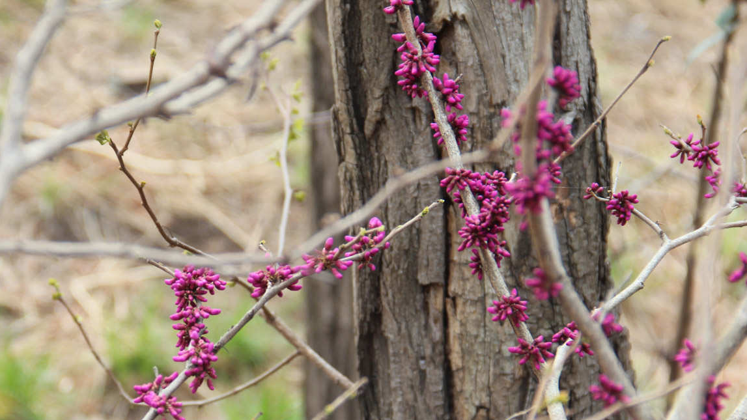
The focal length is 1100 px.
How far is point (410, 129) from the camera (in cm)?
116.4
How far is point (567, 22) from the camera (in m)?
1.118
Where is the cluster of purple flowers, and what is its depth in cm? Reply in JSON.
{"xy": [193, 322], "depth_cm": 101.9}
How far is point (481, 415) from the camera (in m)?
1.217
